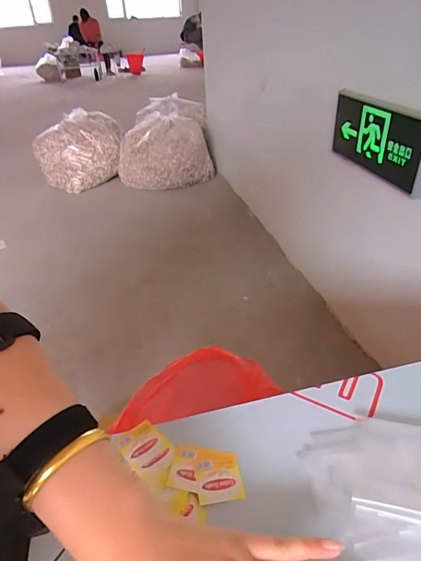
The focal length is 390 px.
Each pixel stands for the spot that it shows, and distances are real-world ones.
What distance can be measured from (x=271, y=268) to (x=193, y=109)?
1701 mm

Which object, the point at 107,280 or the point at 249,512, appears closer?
the point at 249,512

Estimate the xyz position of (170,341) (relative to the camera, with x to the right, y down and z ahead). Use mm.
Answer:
(-126, 193, 1219)

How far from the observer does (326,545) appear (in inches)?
10.40

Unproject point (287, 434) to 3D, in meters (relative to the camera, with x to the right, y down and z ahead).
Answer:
(0.073, 0.146, 0.369)

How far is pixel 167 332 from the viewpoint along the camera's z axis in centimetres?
125.4

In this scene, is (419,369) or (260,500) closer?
(260,500)

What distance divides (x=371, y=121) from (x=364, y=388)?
0.731 meters

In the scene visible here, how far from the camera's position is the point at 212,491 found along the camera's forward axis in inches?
12.82

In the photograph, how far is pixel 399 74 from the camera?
1.091 m

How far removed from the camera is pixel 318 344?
1143 millimetres

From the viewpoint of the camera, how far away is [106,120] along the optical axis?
2.354m

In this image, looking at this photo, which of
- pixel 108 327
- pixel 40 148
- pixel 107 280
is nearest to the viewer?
pixel 108 327

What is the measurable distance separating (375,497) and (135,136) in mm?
2306

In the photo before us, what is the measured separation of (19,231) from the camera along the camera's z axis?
5.692ft

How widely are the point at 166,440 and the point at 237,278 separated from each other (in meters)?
1.089

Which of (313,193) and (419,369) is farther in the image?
(313,193)

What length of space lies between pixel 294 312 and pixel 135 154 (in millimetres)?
1377

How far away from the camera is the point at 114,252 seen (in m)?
1.637

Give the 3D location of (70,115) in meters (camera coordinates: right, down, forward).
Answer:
(-0.833, -0.980, 2.303)

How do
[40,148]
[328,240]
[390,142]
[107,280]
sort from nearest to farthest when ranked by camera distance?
1. [390,142]
2. [107,280]
3. [328,240]
4. [40,148]

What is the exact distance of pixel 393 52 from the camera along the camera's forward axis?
0.985m

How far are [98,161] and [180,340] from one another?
4.862ft
